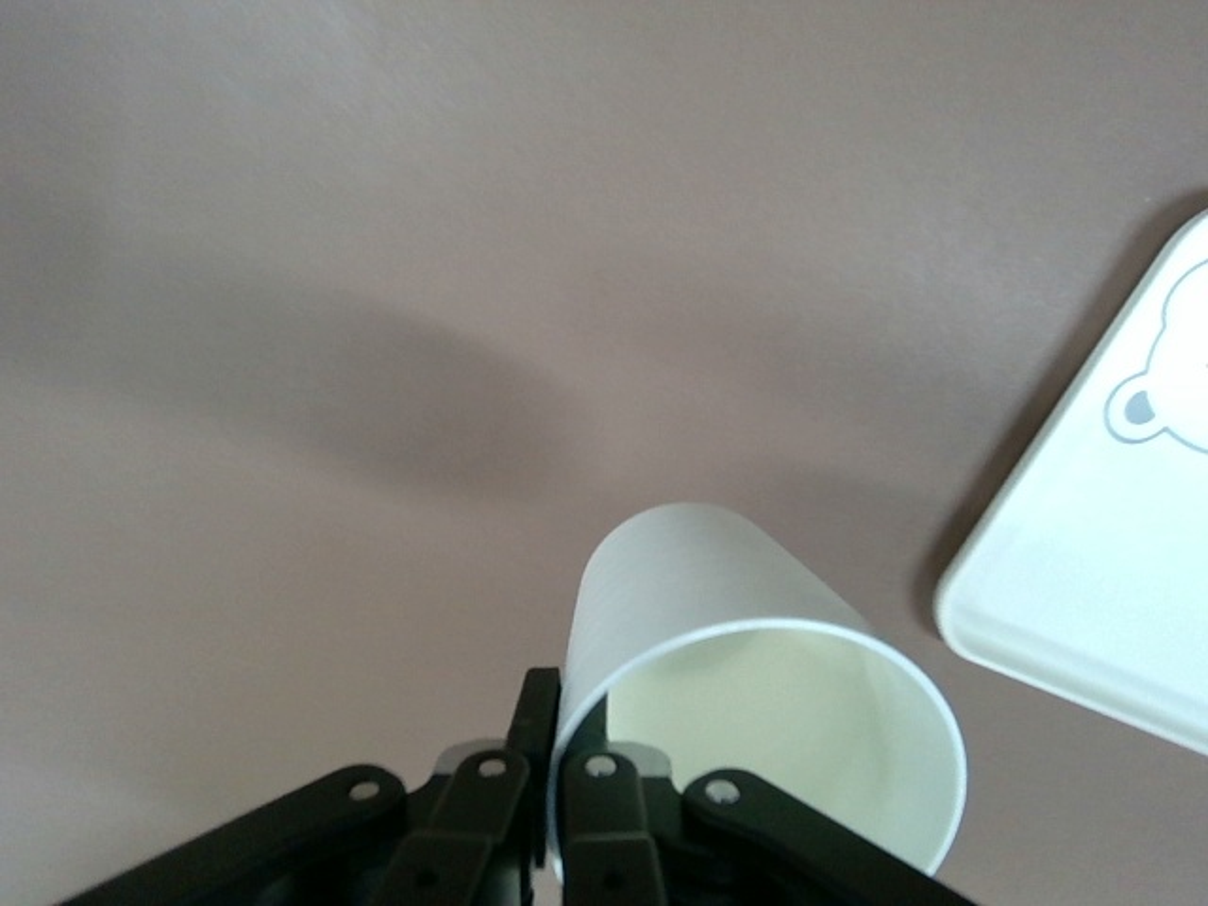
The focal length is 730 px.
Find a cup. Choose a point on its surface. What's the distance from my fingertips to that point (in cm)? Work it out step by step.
Where the fingertips would meet: pixel (564, 737), depth: about 16.4 cm
Cup: pixel (720, 652), depth: about 21.2 cm
Forward = object depth - fingertip depth = 21.2 - 16.4 = 4.8 cm
Right of the fingertips: about 4.2 cm
Down from the fingertips: about -0.7 cm
Distance = sqrt(forward^2 + right^2 + down^2) = sqrt(4.8^2 + 4.2^2 + (-0.7)^2) = 6.4 cm
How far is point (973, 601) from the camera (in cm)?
33.4
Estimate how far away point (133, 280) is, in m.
0.289
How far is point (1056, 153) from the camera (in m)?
0.277
